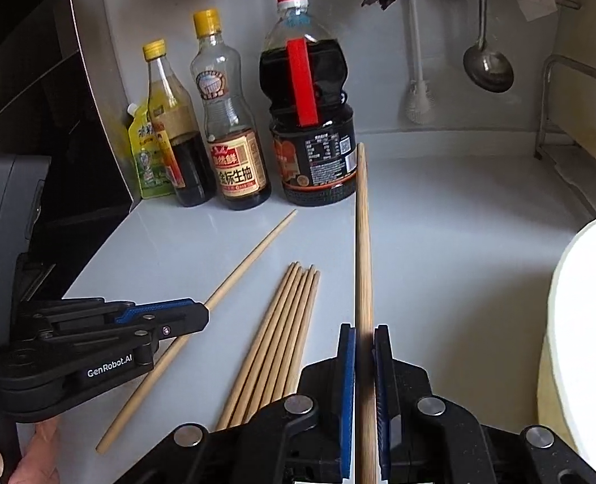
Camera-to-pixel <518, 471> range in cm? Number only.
5.3
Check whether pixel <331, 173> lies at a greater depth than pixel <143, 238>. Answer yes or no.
No.
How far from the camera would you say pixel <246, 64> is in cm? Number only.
46.6
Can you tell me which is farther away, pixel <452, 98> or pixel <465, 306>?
pixel <452, 98>
